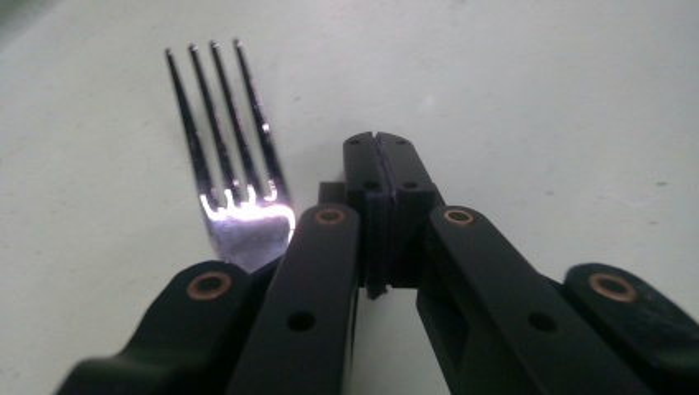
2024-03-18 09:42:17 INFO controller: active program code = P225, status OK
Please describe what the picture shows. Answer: A closed black robotic gripper is positioned above a pale surface, with a shiny metal fork lying to its left.
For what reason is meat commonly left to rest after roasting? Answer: Resting allows the juices to redistribute, so that less liquid is lost when the meat is carved.
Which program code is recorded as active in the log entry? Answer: The code is P225.
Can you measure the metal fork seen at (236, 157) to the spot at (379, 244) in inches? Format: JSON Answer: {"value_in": 2.0}
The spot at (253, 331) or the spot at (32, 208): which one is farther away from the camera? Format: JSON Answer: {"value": "spot at (32, 208)"}
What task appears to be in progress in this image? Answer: The gripper appears to be approaching a fork, possibly to pick it up.
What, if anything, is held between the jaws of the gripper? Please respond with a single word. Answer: Nothing
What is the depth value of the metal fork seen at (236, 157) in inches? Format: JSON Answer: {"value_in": 4.0}
